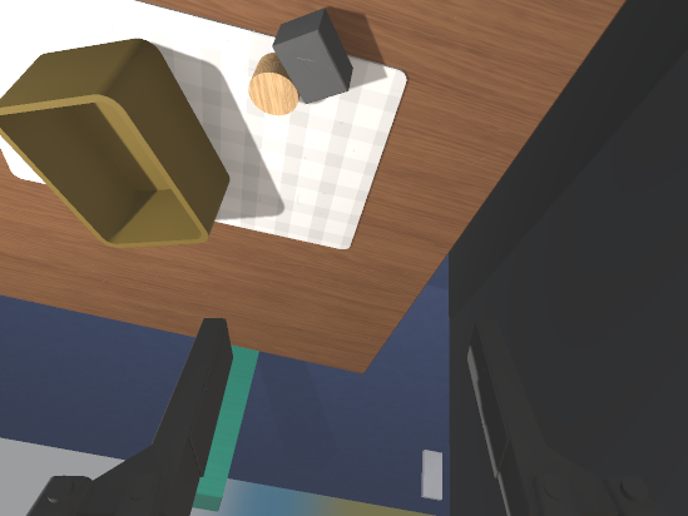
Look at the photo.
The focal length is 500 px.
> Figure out the depth difference between the point at x=473, y=226 and the closer block seen at x=313, y=56
Use m.
0.628
> Figure out the depth difference between the point at x=43, y=213 and the closer point at x=246, y=59
Use m.
0.209
> Figure out the depth difference between the bin seen at x=108, y=150 and the closer cylinder seen at x=272, y=87
Use m.
0.117
> Figure out the depth difference between the point at x=95, y=330 and the closer point at x=332, y=64
Use m.
2.032
> dist the point at x=95, y=330 to the cylinder seen at x=272, y=87, in m?
2.333
> The point at x=100, y=333 closer than the point at x=203, y=15? Write 1 for yes and 0 for no.
0
> Please compute the straight-line distance between the bin seen at x=108, y=150 and the block seen at x=313, y=56. Use m.
0.266
